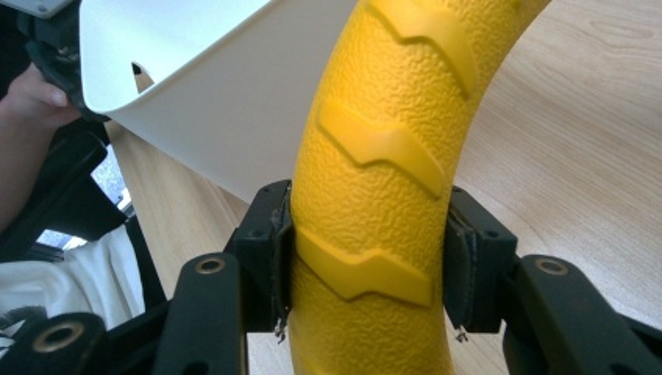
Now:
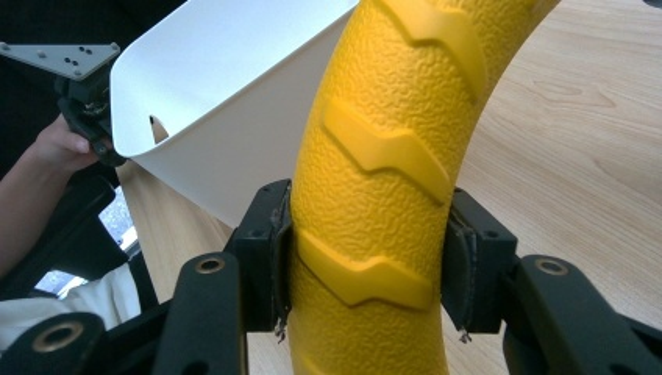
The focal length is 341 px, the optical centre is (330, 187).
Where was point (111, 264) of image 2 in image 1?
[109, 224]
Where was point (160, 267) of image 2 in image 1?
[156, 234]
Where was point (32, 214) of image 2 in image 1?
[16, 174]
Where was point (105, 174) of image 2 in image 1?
[94, 130]
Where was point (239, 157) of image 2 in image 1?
[241, 113]
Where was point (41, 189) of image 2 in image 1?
[22, 147]
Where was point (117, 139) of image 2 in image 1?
[88, 92]
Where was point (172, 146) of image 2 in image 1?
[157, 99]
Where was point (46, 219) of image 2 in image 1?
[32, 179]
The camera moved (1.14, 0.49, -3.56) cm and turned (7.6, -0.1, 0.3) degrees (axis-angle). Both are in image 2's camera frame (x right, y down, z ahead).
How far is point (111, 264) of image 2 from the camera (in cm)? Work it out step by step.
In image 1: (109, 224)
Lens distortion: small
Without the rotation = (109, 224) rotated by (-7.6, 0.1, -0.3) degrees = (105, 272)
Shift in y = 272 - 264 = 8 px, too small to triangulate
Depth ≈ 62.0 cm
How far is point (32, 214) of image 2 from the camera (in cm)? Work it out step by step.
In image 1: (16, 174)
Lens distortion: small
Without the rotation = (16, 174) rotated by (-7.6, 0.1, -0.3) degrees = (16, 221)
Shift in x = 16 - 32 = -16 px
Pixels from centre = 16 - 330 = -314 px
Depth = (focal length × move right - pixels from centre × move ahead) / shift = (341 × 1.14 - (-314) × (-3.56)) / (-16) = (388.74 - 1117.84) / (-16) = -729.1 / (-16) = 45.6 cm
